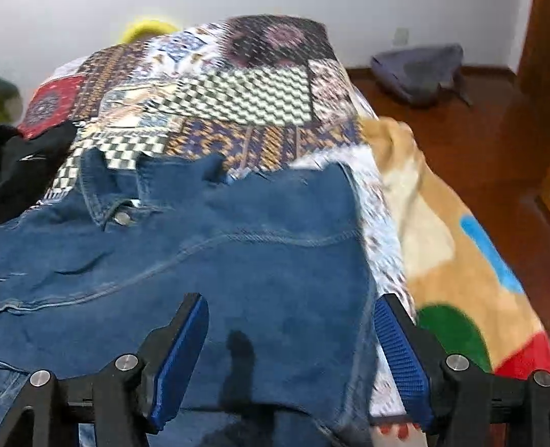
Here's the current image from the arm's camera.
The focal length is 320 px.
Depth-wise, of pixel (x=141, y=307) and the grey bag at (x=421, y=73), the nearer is pixel (x=141, y=307).
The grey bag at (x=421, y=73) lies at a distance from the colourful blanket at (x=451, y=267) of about 1304mm.
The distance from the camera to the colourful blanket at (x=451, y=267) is 233mm.
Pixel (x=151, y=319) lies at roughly 200mm from the camera.
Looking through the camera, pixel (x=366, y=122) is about 389mm away.
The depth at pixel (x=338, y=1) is 1192mm.
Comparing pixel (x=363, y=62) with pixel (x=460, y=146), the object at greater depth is pixel (x=363, y=62).
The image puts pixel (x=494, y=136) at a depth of 1159mm.
